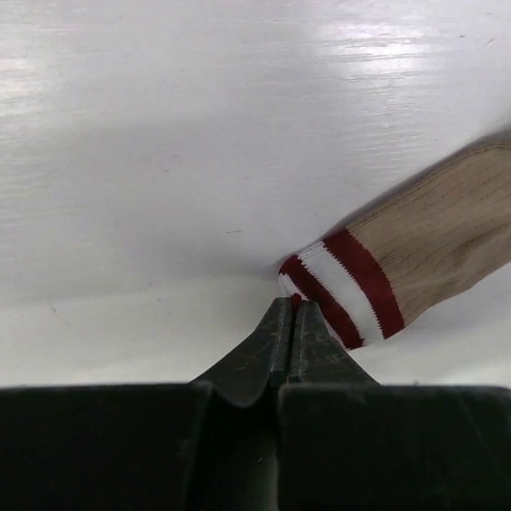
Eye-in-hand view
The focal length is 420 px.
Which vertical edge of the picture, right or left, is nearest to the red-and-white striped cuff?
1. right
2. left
1
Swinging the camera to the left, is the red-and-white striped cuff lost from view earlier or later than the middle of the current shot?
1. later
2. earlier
2
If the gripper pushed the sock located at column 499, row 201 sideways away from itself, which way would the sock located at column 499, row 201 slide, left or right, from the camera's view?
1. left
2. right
2
